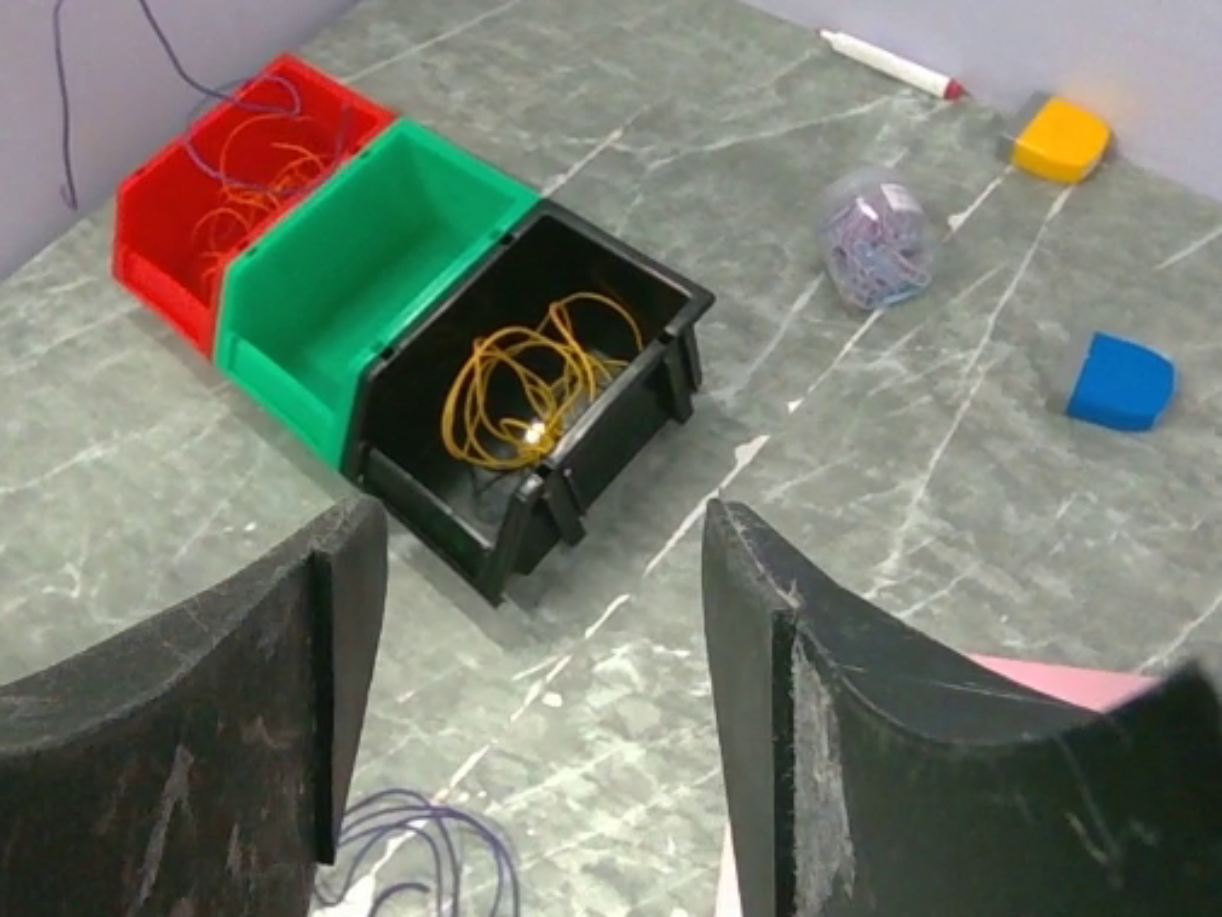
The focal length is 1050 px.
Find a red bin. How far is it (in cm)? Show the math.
Location: (175, 216)
Opposite edges: (140, 300), (320, 73)
Size in the image = √((320 - 140)² + (300 - 73)²) = 290 px
Physical size ≈ 18.4 cm
Depth = focal length · physical size / size in the image = 1050 · 18.4 / 290 = 66.6 cm
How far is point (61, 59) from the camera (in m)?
0.715
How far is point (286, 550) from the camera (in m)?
0.117
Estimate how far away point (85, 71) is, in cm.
73.2
